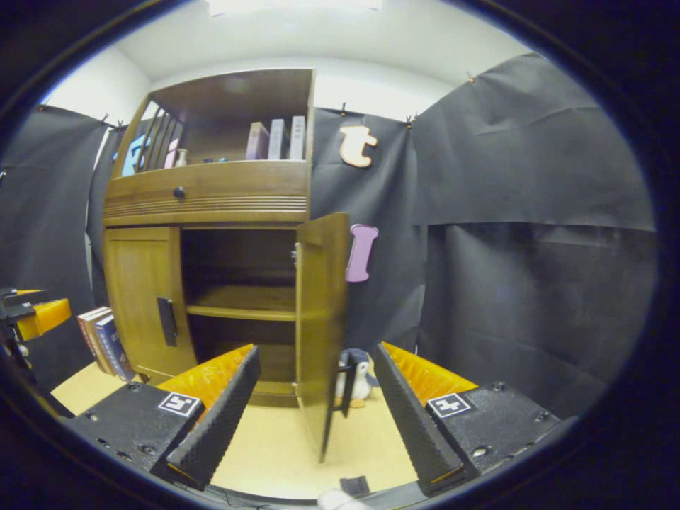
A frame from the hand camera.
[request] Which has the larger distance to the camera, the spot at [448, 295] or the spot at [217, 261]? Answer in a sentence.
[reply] That would be the spot at [448, 295].
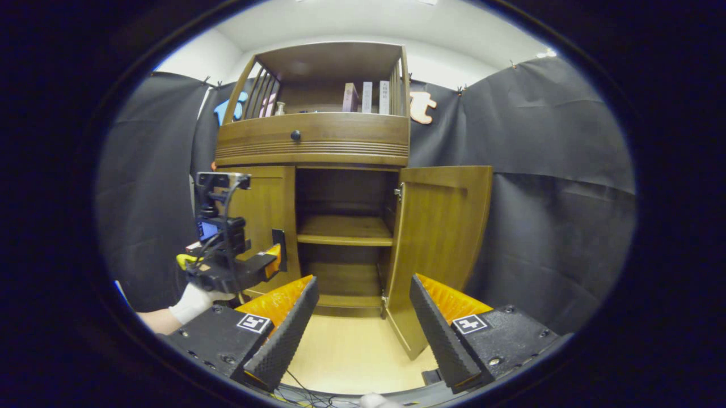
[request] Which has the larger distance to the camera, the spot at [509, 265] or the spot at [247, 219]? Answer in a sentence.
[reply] That would be the spot at [509, 265].
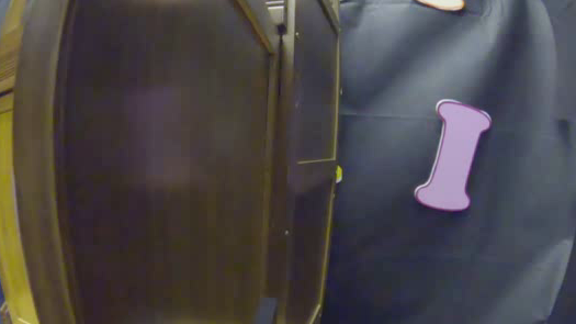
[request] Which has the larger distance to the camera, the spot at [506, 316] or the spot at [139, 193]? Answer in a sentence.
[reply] That would be the spot at [506, 316].
